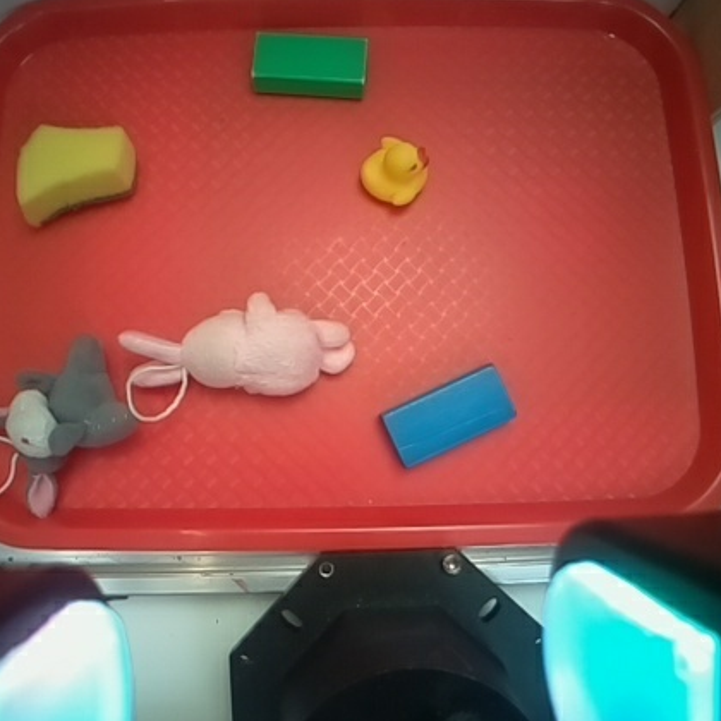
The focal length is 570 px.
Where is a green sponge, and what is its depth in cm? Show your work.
Position in the image: (78, 172)
Endpoints: (16, 175), (136, 175)
Size in the image = 136 − 16 = 120 px
Actual size ≈ 5.9 cm
Depth = focal length × actual size / size in the image = 570 × 5.9 / 120 = 28.0 cm
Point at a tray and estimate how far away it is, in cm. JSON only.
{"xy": [697, 213], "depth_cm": 29.4}
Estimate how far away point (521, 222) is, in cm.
30.0
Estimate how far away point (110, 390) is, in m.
0.268
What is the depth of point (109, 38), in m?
0.309
